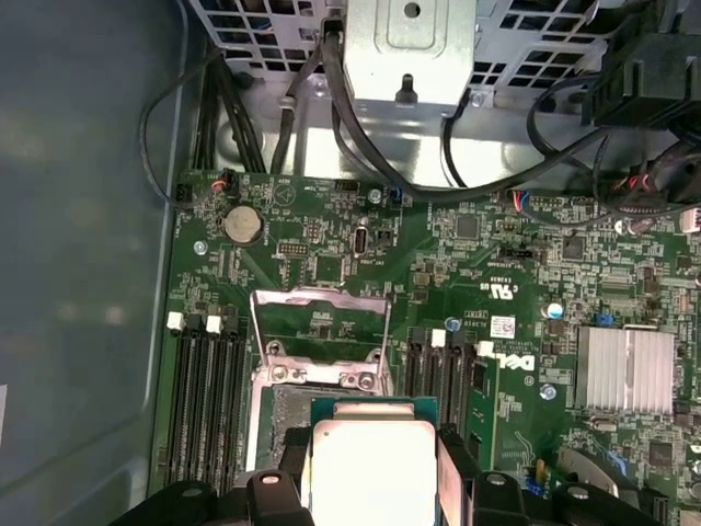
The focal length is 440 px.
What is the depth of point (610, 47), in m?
0.19
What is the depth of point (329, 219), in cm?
24.1
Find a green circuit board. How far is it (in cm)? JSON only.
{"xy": [473, 269], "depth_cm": 23.7}
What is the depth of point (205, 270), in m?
0.24
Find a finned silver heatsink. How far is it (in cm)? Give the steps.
Pixel: (627, 366)
Edge pixels: (577, 368), (672, 373)
Size in pixels = √((672 − 577)² + (373 − 368)²) = 95 px
Real size ≈ 4.6 cm
Depth = focal length × real size / size in pixels = 440 × 4.6 / 95 = 21.3 cm
